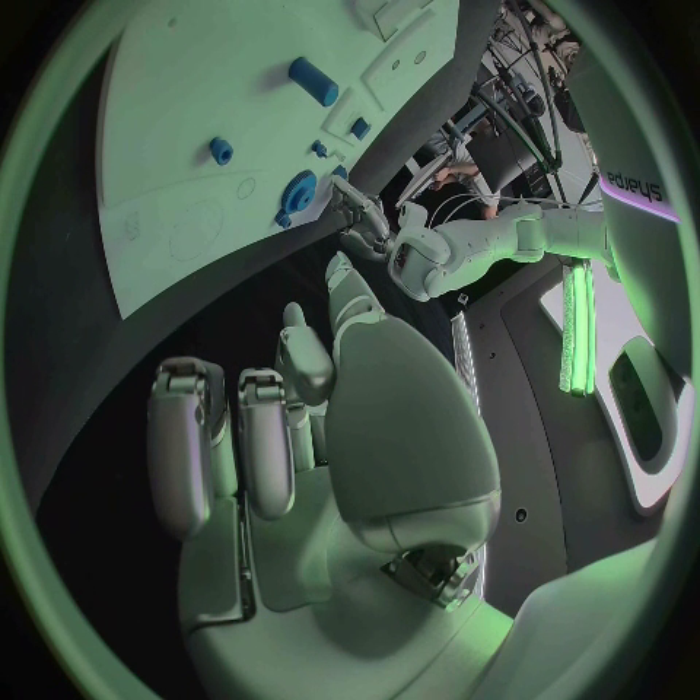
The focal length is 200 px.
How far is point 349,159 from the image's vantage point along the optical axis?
0.286 meters

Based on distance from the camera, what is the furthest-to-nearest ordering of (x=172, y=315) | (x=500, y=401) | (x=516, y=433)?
(x=500, y=401)
(x=516, y=433)
(x=172, y=315)

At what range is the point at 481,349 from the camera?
73.30 inches

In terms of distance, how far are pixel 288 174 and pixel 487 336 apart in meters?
2.401

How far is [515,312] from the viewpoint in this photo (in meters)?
1.718

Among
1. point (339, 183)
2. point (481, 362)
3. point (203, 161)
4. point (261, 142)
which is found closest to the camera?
point (203, 161)

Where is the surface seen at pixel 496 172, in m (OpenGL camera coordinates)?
(1.023, 0.947, -0.879)

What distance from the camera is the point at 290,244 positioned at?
1.383 feet

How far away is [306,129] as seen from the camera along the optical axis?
0.521 ft

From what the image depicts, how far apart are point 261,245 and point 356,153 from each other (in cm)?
21.4

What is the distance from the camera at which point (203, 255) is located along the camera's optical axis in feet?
0.605

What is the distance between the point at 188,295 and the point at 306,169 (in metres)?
0.215

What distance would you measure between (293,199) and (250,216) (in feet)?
0.218

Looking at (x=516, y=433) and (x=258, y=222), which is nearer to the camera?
(x=258, y=222)

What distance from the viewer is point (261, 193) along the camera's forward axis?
0.193 m

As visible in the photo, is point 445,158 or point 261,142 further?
point 445,158

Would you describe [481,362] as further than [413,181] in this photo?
Yes

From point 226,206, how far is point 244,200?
2.4 centimetres

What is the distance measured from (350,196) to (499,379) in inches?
75.00

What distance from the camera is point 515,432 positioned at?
110.5cm

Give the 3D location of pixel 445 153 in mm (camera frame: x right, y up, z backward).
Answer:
(773, 1191, -1101)

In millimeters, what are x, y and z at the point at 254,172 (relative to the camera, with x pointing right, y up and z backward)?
(-90, 142, -157)

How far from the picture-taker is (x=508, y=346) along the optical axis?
1.589 m
